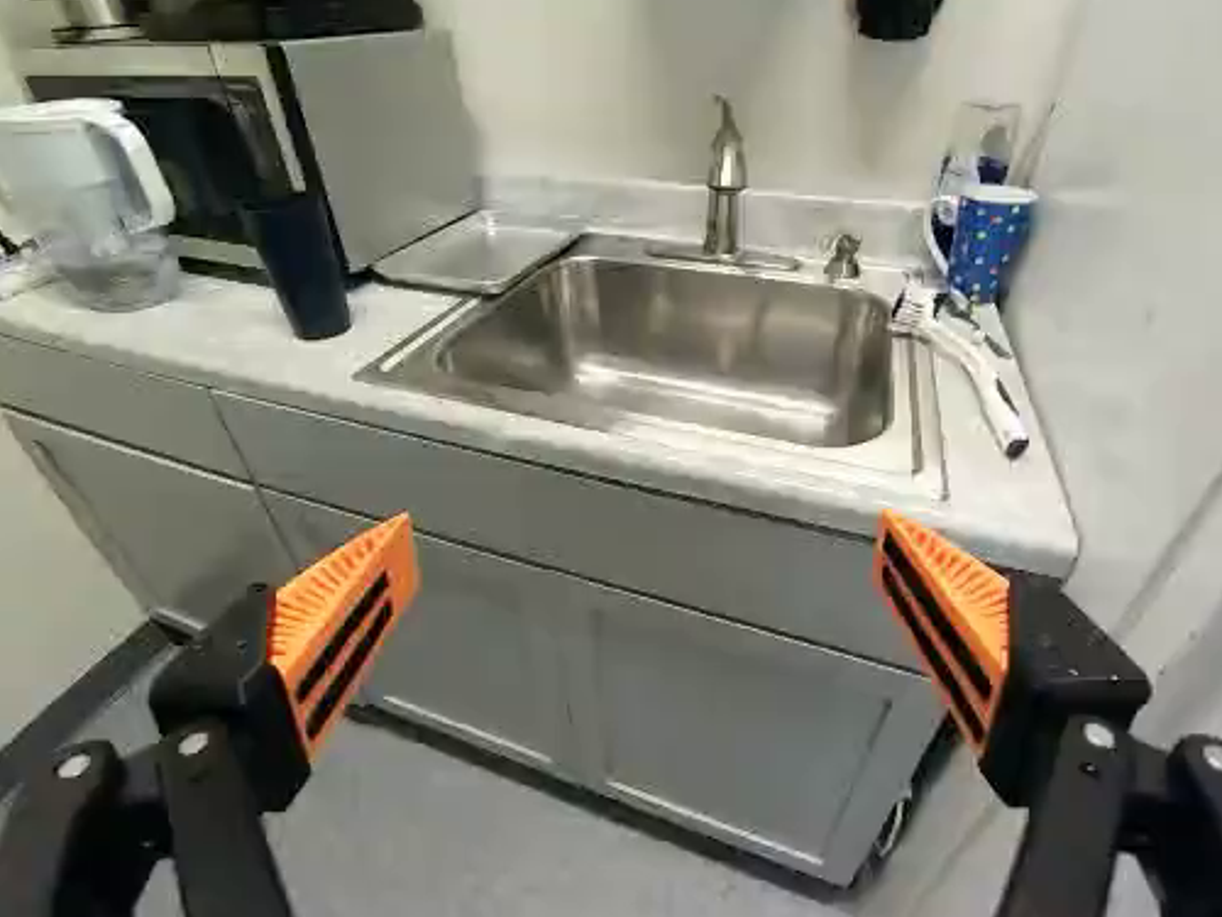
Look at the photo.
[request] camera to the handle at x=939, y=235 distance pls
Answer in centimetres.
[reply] 81.4 cm.
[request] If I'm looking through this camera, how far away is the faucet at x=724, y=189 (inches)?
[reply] 35.0 in.
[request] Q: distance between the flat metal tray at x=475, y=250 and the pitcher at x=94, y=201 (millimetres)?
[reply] 469 mm.
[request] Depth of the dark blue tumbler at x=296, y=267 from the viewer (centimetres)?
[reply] 67.2 cm.
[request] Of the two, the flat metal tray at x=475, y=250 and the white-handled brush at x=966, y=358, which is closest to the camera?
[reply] The white-handled brush.
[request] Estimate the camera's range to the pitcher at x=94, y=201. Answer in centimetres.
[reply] 69.6 cm.
